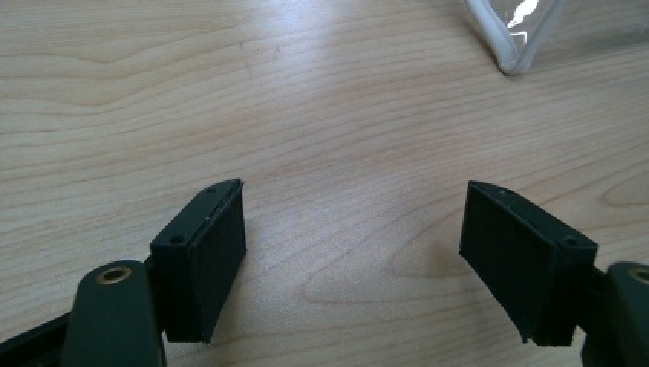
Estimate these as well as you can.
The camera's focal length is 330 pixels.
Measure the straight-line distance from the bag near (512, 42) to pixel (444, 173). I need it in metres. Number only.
0.083
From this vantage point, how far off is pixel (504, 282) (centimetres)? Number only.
7.1
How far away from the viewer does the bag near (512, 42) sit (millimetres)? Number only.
157
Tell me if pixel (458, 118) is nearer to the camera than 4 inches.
No.
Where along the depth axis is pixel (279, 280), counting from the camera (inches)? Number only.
4.0
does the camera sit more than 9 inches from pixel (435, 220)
No.
